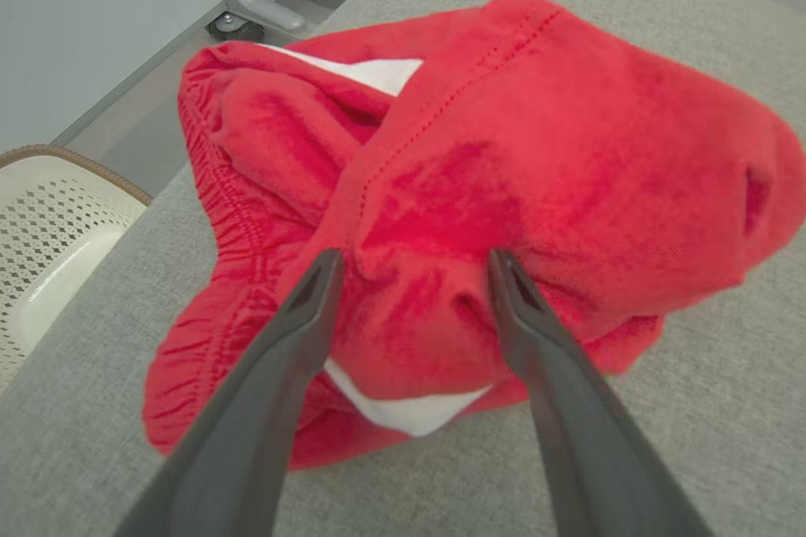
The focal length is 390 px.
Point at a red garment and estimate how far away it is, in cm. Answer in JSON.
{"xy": [559, 149], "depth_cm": 9.9}
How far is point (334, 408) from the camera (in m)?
0.104
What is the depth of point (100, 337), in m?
0.140
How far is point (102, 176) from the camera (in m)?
0.420
